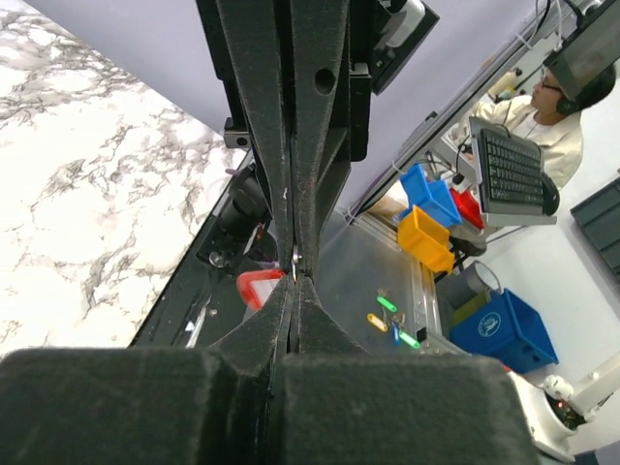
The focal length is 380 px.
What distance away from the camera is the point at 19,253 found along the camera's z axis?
453 mm

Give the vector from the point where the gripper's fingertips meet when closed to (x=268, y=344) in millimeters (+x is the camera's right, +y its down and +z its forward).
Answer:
(-3, 4, -67)

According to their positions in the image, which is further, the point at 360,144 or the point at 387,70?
the point at 387,70

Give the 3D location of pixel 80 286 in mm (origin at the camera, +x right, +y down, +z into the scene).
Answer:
(-291, 62, 473)

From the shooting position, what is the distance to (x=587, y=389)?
0.761 metres

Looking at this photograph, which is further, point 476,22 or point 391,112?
point 391,112

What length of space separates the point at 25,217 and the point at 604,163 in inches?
122.02

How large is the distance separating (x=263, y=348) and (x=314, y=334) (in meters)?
0.014

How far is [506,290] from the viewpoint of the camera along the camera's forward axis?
229.2 centimetres

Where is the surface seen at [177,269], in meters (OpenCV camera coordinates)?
(-0.204, 0.050, 0.574)

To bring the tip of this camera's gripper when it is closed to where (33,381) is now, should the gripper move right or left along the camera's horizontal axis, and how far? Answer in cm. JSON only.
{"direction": "left", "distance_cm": 1.7}

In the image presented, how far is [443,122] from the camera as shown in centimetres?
78.8

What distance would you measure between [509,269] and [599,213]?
666mm

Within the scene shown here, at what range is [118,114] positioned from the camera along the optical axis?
70.6 centimetres

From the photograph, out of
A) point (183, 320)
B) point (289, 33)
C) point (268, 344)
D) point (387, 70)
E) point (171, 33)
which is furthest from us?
point (171, 33)

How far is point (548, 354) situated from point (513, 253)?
2.980ft

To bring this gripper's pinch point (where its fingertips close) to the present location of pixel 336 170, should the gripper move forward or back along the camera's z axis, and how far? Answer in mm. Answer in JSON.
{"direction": "forward", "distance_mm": 50}

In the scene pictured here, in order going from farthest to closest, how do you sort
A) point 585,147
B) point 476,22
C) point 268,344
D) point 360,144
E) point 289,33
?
point 585,147
point 476,22
point 360,144
point 289,33
point 268,344

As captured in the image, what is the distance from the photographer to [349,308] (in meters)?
0.755

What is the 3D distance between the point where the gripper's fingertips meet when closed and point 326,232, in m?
0.727

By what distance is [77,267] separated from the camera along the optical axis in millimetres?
484

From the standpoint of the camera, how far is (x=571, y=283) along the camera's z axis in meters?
2.275

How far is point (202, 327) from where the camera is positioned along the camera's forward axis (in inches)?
21.17

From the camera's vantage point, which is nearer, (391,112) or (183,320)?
(183,320)

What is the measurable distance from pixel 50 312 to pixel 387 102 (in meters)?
0.704

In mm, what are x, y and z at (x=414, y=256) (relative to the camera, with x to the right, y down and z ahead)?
(281, 53, 1050)

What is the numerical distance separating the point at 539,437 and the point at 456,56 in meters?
0.794
